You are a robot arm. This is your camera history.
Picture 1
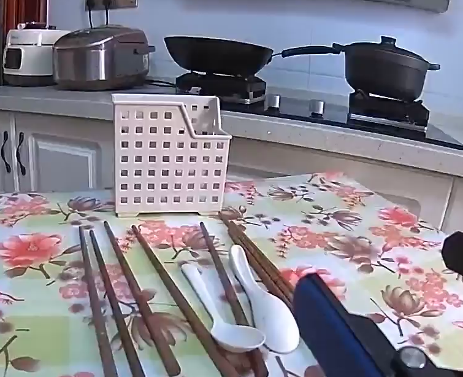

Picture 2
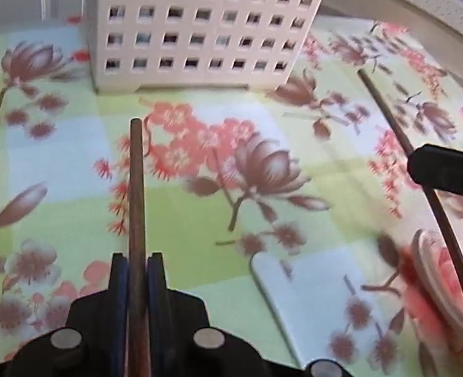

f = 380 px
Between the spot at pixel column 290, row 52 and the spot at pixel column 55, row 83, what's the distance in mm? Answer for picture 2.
Approximately 160 mm.

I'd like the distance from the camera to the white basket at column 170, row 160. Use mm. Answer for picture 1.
Depth: 456 mm.

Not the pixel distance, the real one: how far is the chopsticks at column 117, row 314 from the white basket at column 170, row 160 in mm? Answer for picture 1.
Just about 219 mm.

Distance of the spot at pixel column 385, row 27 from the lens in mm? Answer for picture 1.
Around 1113 mm.

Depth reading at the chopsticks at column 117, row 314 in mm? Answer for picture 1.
Roughly 285 mm.

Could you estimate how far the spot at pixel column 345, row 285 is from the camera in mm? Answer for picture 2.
Maybe 189 mm.

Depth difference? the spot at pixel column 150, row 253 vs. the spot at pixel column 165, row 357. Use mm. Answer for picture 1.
134 mm.

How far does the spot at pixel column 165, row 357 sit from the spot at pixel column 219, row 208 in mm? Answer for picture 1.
Close to 271 mm.

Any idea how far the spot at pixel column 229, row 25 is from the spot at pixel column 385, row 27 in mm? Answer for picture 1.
roughly 552 mm

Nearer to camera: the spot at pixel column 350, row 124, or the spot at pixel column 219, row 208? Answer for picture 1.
That would be the spot at pixel column 219, row 208.

